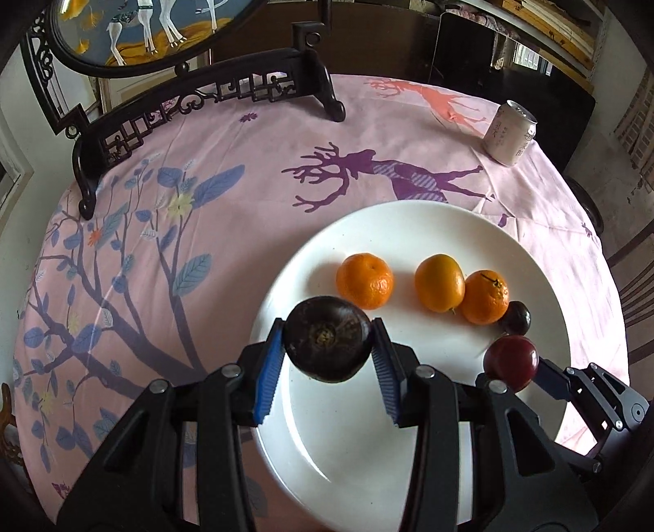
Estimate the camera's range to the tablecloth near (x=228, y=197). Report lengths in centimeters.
Around 22 centimeters
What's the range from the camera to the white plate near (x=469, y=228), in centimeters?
Around 19 centimeters
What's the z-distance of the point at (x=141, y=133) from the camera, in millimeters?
Around 245 millimeters
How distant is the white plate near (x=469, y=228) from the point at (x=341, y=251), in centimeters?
Around 11 centimeters
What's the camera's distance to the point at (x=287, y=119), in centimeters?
Around 29 centimeters
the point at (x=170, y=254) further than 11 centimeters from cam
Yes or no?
Yes
